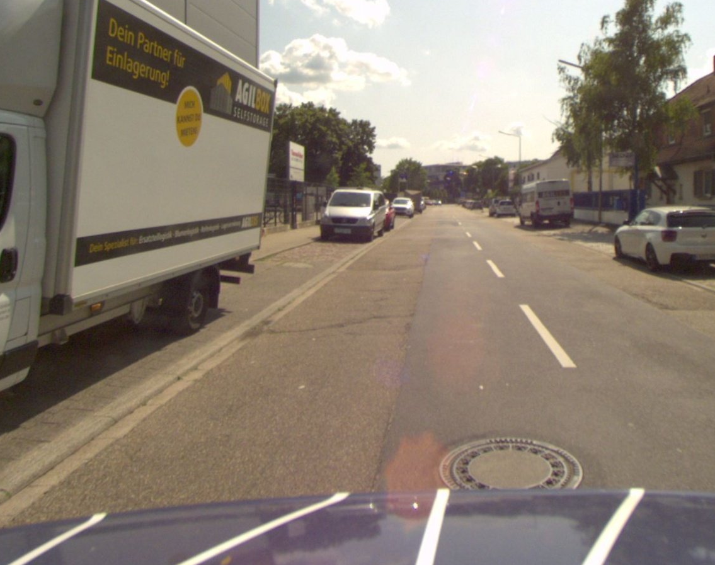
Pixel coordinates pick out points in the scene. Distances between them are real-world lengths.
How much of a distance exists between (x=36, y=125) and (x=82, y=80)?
0.41 m

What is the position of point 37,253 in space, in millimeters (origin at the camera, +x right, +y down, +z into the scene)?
(-2113, -236, 4292)

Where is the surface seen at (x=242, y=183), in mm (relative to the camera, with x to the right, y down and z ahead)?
(-1369, -1275, 7417)

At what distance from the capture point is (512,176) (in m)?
70.4

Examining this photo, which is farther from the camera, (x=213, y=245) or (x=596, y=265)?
(x=596, y=265)

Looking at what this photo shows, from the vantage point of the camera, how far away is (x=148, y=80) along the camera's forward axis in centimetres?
485

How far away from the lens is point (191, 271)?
6410 millimetres

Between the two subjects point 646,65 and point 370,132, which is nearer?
point 646,65

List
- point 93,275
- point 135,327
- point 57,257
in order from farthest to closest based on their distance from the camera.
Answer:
point 135,327 > point 93,275 > point 57,257

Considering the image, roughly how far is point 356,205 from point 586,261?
33.2 ft

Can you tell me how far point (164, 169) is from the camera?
5.46m

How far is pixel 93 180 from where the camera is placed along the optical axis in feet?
14.6

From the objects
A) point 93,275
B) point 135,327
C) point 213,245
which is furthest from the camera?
point 213,245

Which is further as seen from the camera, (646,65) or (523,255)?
(646,65)

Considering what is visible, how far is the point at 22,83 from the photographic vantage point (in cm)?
384

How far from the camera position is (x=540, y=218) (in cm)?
2910

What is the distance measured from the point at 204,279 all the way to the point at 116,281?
5.66 ft

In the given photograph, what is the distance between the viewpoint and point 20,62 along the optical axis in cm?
380

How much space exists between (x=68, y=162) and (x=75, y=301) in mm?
1035

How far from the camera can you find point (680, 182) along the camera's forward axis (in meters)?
29.0

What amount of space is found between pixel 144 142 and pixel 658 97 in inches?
1079

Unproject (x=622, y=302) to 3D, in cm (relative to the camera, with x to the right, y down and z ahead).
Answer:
(431, 33, 881)

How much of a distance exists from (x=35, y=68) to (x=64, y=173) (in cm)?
70
